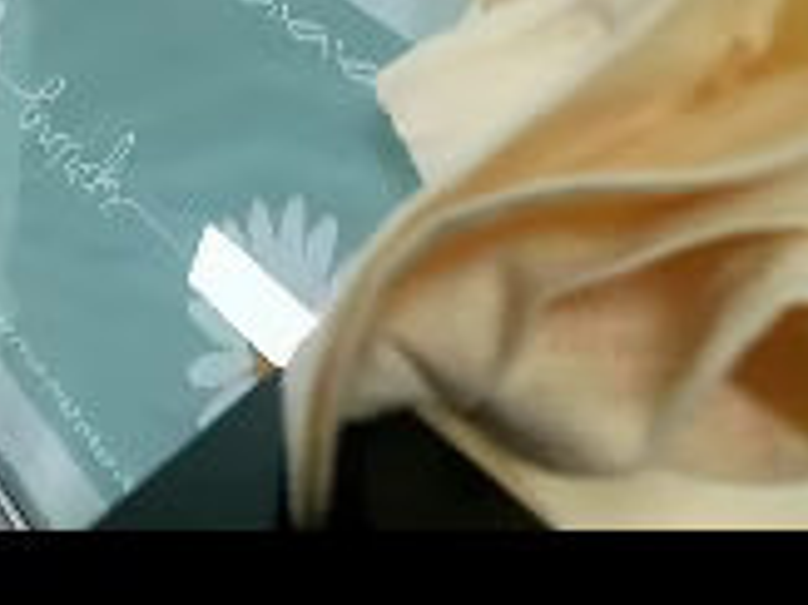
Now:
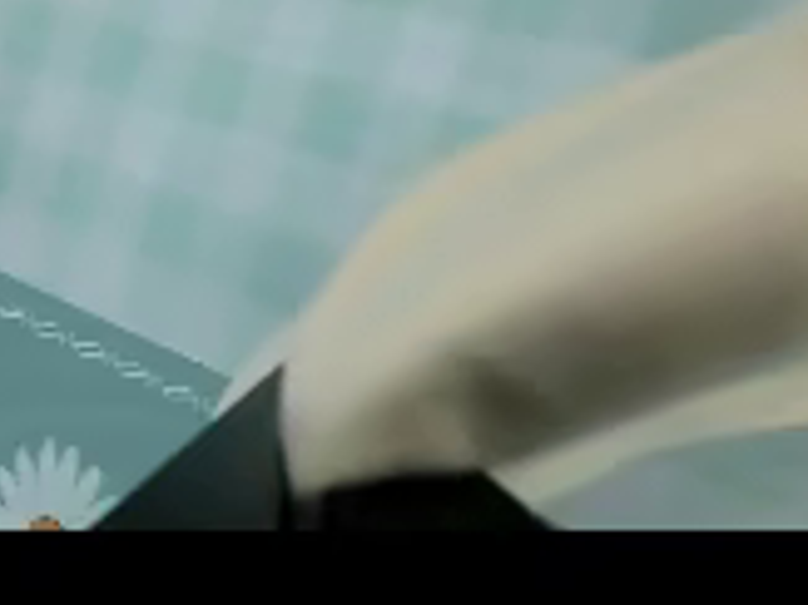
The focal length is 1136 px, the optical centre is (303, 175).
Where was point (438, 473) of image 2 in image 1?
on the gripper
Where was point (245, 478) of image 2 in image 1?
on the gripper
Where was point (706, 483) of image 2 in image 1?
out of view
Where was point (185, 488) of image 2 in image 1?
on the gripper
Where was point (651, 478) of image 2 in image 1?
out of view
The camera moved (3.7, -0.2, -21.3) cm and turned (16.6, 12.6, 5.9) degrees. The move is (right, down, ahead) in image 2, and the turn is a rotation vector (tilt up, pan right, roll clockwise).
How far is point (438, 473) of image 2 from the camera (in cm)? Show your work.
In image 1: it moves with the camera, so can't triangulate
Depth ~ 14.5 cm
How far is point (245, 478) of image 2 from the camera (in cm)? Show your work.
In image 1: it moves with the camera, so can't triangulate
Depth ~ 14.5 cm
